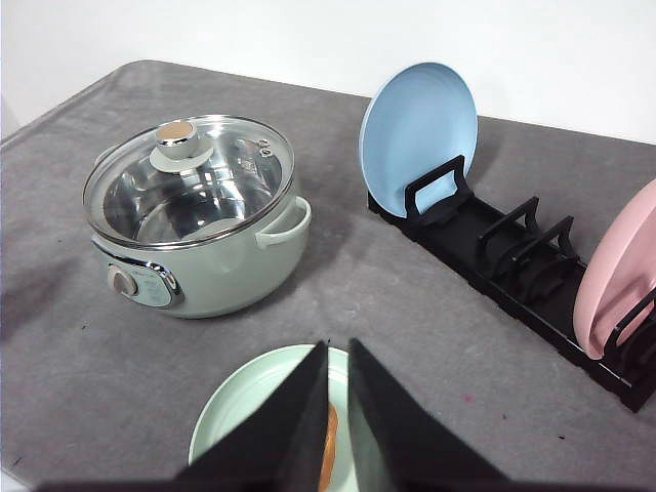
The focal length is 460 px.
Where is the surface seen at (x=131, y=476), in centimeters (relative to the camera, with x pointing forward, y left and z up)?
(43.8, 19.3, -21.8)

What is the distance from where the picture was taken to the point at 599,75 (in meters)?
0.715

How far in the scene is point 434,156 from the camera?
644mm

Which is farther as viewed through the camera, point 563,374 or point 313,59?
point 313,59

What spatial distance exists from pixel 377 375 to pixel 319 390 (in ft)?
0.047

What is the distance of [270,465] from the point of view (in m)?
0.070

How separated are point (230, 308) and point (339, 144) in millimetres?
390

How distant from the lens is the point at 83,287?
1.993 ft

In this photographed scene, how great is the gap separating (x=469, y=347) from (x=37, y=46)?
135.3 cm

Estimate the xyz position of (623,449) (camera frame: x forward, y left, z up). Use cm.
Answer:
(42.7, -26.4, -18.9)

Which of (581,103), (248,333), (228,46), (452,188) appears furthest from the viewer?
(228,46)

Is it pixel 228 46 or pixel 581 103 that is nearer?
pixel 581 103

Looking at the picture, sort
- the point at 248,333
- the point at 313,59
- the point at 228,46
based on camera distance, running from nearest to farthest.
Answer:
the point at 248,333 < the point at 313,59 < the point at 228,46

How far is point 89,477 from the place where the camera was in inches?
17.33

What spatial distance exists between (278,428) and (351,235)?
566mm

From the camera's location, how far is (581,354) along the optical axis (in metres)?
0.474

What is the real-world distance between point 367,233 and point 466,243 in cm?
13.4

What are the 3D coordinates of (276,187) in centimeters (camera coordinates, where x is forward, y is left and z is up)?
(57.0, 7.5, 7.1)

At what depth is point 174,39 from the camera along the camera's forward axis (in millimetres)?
1026

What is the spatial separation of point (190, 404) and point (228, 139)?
0.324 metres

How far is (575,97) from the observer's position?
75.1cm

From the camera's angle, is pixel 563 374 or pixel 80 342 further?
pixel 80 342

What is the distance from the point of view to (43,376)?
0.519 m
